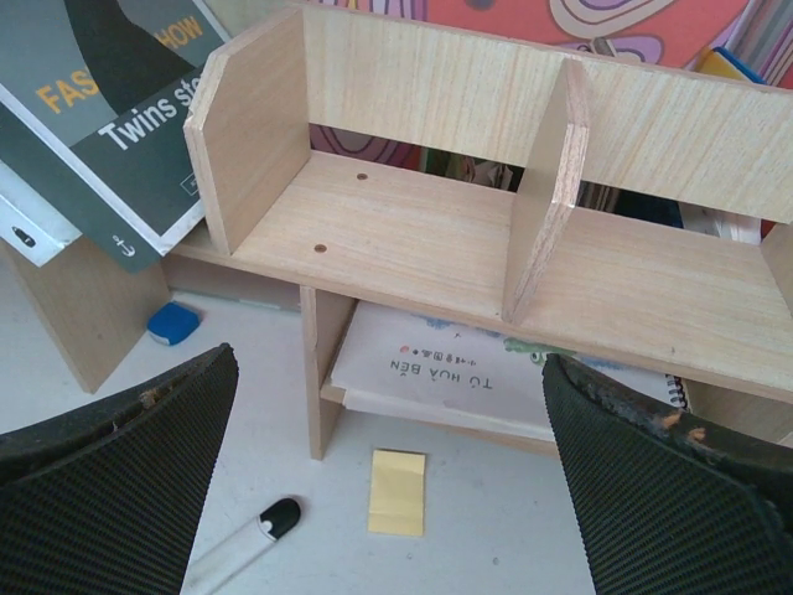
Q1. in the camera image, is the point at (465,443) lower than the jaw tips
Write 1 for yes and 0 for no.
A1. 1

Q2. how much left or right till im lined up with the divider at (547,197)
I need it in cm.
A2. right: 7.7

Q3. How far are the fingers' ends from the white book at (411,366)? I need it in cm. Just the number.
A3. 25.9

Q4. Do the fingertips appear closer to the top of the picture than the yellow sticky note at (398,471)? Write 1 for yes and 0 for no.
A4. 1

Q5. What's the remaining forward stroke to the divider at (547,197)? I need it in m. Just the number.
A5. 0.118

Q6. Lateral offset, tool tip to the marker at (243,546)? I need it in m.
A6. left: 0.127

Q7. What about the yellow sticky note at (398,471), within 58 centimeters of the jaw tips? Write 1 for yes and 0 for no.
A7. 1

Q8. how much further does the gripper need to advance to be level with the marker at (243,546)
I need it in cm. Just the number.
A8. 2.2

